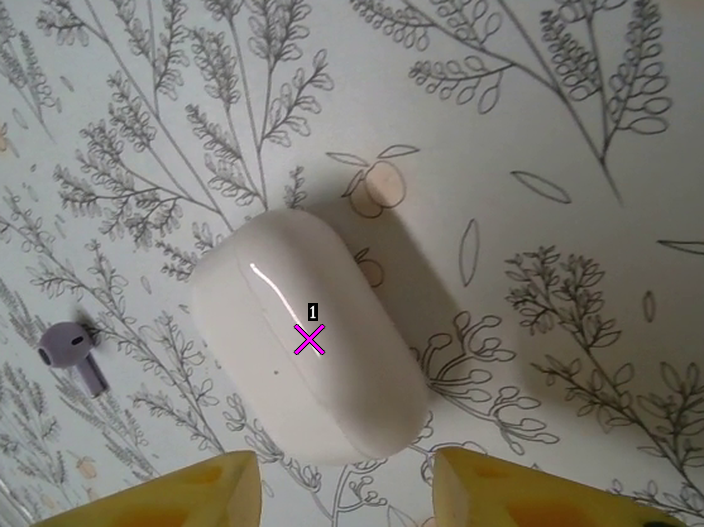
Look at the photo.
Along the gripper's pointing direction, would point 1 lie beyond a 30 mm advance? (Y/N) N
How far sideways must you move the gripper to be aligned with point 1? 8 mm to the left
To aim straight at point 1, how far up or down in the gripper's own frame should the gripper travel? 19 mm up
